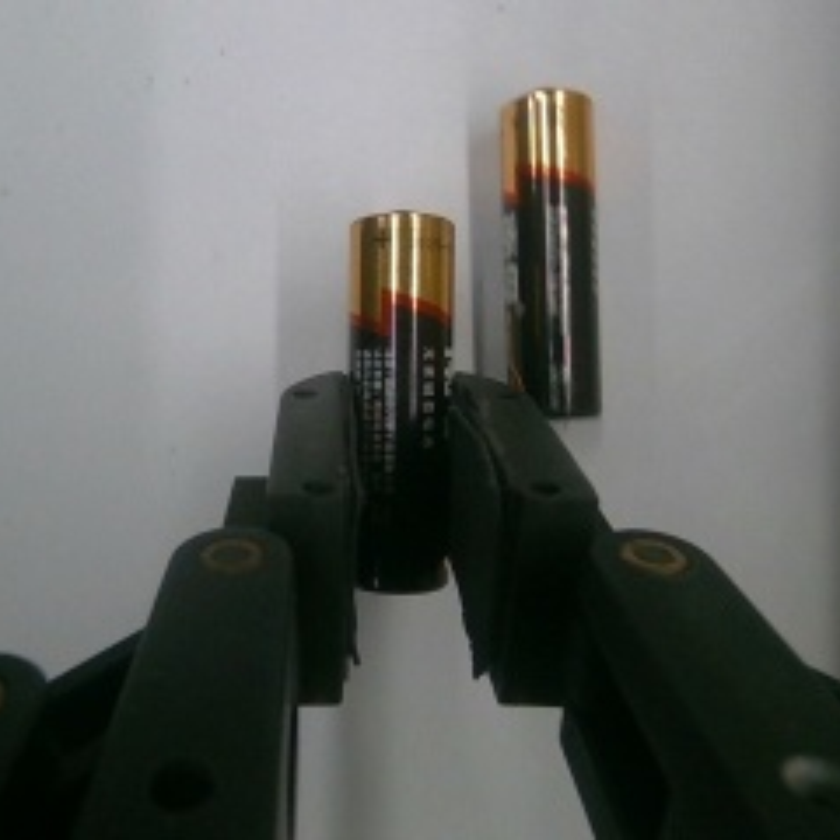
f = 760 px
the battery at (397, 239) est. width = 11mm
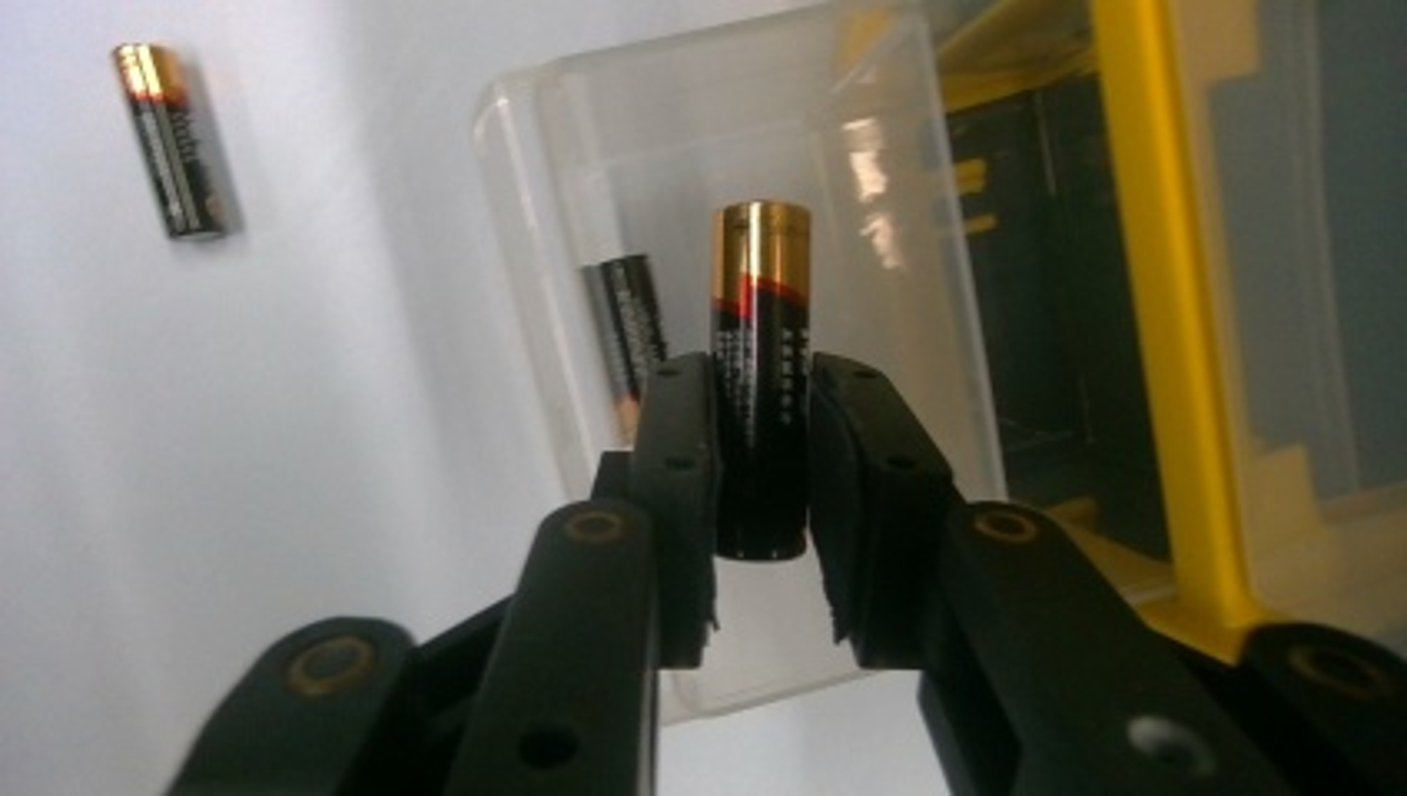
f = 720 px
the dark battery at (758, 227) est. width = 12mm
